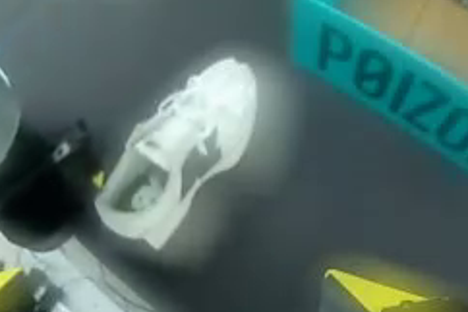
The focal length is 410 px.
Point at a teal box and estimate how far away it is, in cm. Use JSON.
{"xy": [414, 93], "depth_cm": 44.4}
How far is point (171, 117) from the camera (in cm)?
51.9
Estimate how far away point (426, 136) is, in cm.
48.8
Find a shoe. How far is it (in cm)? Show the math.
Pixel: (196, 138)
Edge pixels: (110, 230), (253, 72)
Apparent span = √((253 − 110)² + (230 − 72)²) = 213 px
Physical span ≈ 27.9 cm
Distance = focal length × physical span / apparent span = 410 × 27.9 / 213 = 53.7 cm
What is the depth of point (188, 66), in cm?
64.2
